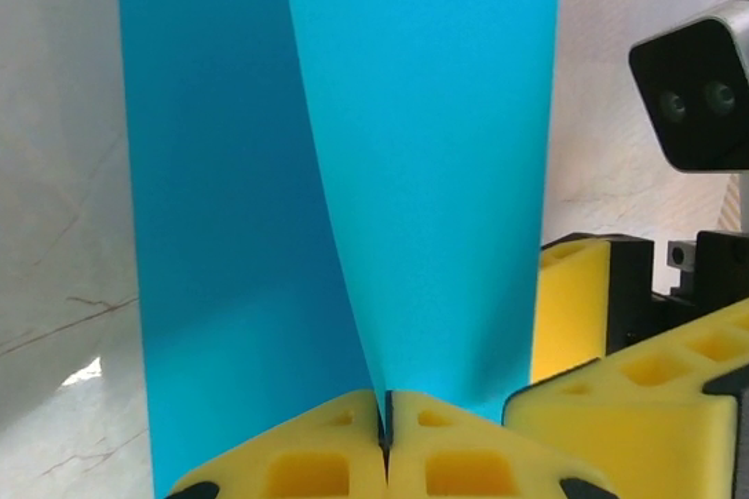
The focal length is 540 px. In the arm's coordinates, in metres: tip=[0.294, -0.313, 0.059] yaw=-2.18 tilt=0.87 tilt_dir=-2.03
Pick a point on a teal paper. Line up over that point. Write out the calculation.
Teal paper: pixel (249, 342)
Going straight down, the gripper lands at: (260, 349)
Gap right in the image ≈ -0.002 m
Gap up in the image ≈ 0.002 m
Image right, in the arm's axes = (cos(yaw), sin(yaw)) = (cos(-2.18), sin(-2.18)) = (-0.572, -0.820)
Image up, in the arm's axes = (-sin(yaw), cos(yaw)) = (0.820, -0.572)
Move = gap right · image right + gap up · image up = -0.002 · (-0.572, -0.820) + 0.002 · (0.820, -0.572) = (0.003, 0.000) m
Goal = tip + move = (0.294, -0.313) + (0.003, 0.000) = (0.297, -0.313) m
Length of the move = √(0.003² + 0.000²) = 0.003 m
Lined up before the move (within 0.02 m)? 0.003 < 0.02, so yes
